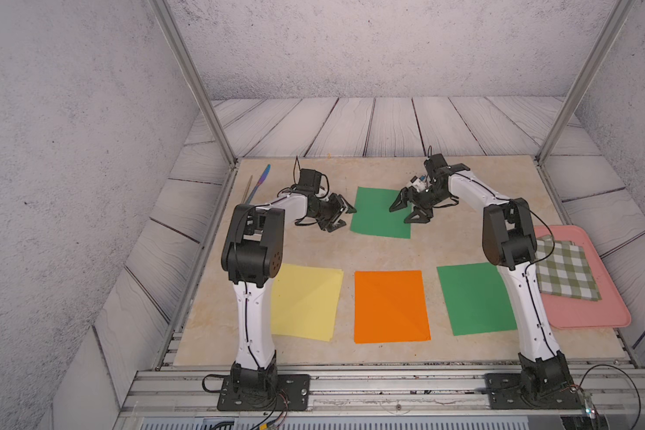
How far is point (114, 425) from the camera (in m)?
0.712
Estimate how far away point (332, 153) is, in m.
1.261
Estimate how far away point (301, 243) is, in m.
1.004
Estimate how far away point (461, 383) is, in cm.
76.7
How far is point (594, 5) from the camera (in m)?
0.866
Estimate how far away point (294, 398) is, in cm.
73.5
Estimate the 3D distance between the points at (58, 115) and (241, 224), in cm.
36.6
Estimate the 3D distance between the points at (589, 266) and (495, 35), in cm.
71.1
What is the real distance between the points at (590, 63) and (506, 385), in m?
0.903
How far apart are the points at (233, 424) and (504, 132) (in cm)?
115.9
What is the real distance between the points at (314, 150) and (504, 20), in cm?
75.3
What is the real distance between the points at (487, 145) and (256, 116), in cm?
84.6
